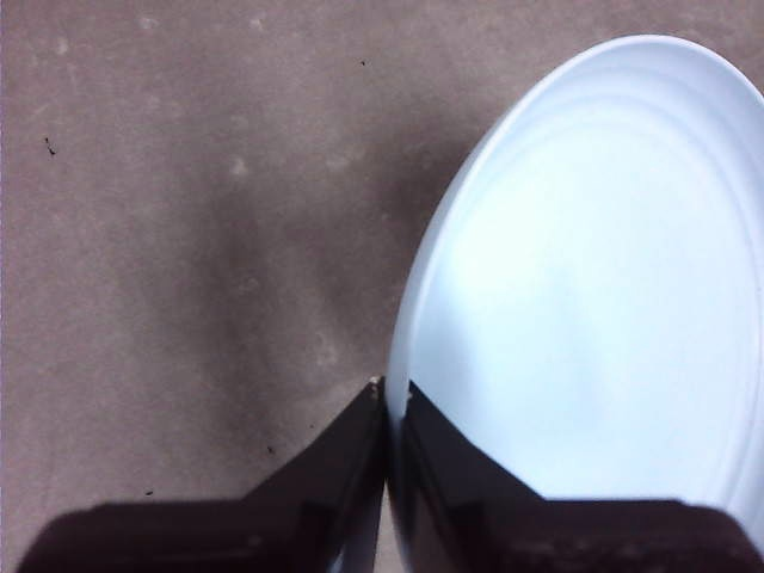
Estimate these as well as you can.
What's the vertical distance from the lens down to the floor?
35.7 cm
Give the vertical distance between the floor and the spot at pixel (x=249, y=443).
0.0 cm
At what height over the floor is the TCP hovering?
22.3 cm
